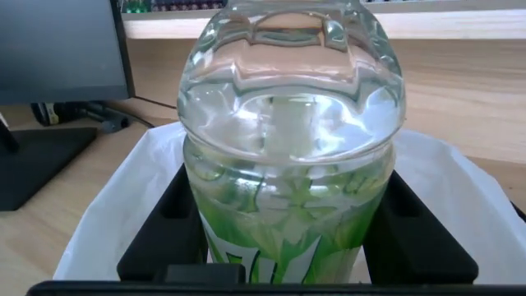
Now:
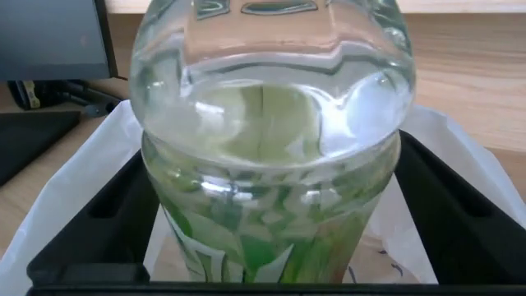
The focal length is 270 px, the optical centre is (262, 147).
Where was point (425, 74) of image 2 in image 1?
[429, 90]
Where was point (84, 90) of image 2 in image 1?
[103, 109]
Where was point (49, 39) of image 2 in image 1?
[73, 64]
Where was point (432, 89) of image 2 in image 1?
[436, 103]
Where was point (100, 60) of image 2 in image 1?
[120, 82]
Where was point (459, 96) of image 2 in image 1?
[462, 110]
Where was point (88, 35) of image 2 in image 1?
[109, 60]
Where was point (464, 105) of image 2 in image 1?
[468, 119]
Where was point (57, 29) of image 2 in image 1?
[81, 55]
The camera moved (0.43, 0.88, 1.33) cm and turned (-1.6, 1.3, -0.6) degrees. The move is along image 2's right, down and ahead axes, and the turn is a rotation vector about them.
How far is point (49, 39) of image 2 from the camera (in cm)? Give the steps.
Same point in image 1: (73, 64)
Lens distortion: small
Without the rotation = (73, 64) rotated by (1.6, -1.3, 0.6) degrees = (63, 52)
Shift in x = 63 - 49 = 14 px
Pixels from centre = 63 - 262 = -199 px
Depth = (focal length · move right - pixels from centre · move ahead) / shift = (270 · 0.43 - (-199) · 1.33) / 14 = (116.1 - (-264.67)) / 14 = 380.77 / 14 = 27.2 cm
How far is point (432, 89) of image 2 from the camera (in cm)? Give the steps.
Same point in image 1: (436, 103)
Lens distortion: small
Without the rotation = (436, 103) rotated by (1.6, -1.3, 0.6) degrees = (429, 98)
Shift in y = 98 - 89 = 9 px, too small to triangulate
Depth by eye ≈ 31.8 cm
